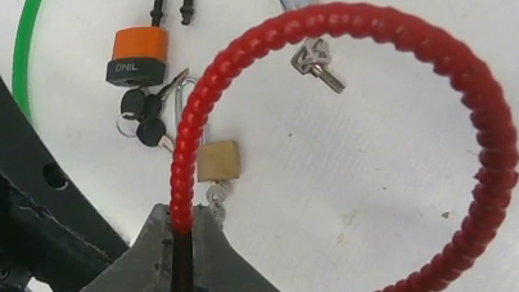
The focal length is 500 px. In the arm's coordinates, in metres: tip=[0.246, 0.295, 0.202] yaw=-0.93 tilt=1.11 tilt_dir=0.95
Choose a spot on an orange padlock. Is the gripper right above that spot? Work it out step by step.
Orange padlock: pixel (138, 63)
Where the gripper would land: (347, 221)
Error right in the image ≈ -0.141 m
Error up in the image ≈ 0.116 m
Image right, in the arm's axes = (cos(yaw), sin(yaw)) = (cos(-0.93), sin(-0.93)) = (0.598, -0.802)
Image up, in the arm's axes = (-sin(yaw), cos(yaw)) = (0.802, 0.598)
Move = error right × image right + error up × image up = -0.141 × (0.598, -0.802) + 0.116 × (0.802, 0.598) = (0.009, 0.182) m
Goal = tip + move = (0.246, 0.295) + (0.009, 0.182) = (0.255, 0.477) m
Distance to move = √(0.009² + 0.182²) = 0.182 m
Lined up (within 0.02 m)? 0.182 ≥ 0.02, so no
